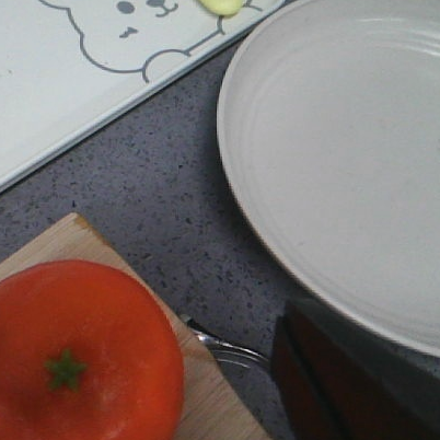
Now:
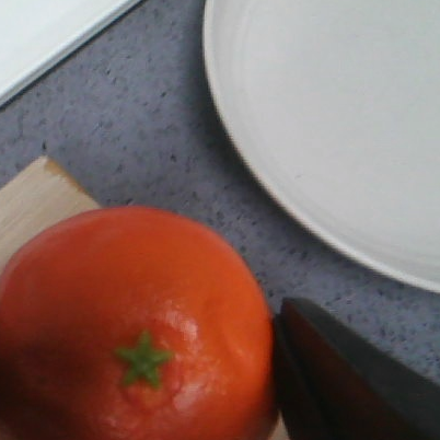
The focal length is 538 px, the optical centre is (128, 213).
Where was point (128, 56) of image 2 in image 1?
[151, 132]
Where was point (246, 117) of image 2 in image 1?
[254, 189]
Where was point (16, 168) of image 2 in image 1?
[49, 221]
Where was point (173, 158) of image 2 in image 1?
[188, 220]
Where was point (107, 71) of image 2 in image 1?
[132, 144]
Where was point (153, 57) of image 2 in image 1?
[173, 134]
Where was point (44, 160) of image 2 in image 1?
[73, 215]
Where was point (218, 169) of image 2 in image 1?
[227, 233]
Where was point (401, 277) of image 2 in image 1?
[390, 334]
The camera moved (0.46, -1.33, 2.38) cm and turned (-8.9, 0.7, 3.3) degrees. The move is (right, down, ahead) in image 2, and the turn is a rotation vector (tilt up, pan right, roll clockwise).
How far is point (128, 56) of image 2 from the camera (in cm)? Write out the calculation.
In image 1: (151, 132)
Lens distortion: small
Without the rotation = (151, 132) rotated by (8.9, -0.7, -3.3) degrees = (138, 43)
Disparity in y = 43 - 56 = -13 px
Pixels from centre = 43 - 213 = -170 px
Depth = (focal length * move down - pixels from centre * move ahead) / disparity = (538 * (-1.33) - (-170) * 2.38) / (-13) = (-715.54 - (-404.6)) / (-13) = -310.94 / (-13) = 23.9 cm
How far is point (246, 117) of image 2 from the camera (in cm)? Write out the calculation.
In image 1: (254, 189)
Lens distortion: small
Without the rotation = (254, 189) rotated by (8.9, -0.7, -3.3) degrees = (246, 97)
Disparity in y = 97 - 117 = -20 px
Pixels from centre = 97 - 213 = -116 px
Depth = (focal length * move down - pixels from centre * move ahead) / disparity = (538 * (-1.33) - (-116) * 2.38) / (-20) = (-715.54 - (-276.08)) / (-20) = -439.46 / (-20) = 22.0 cm
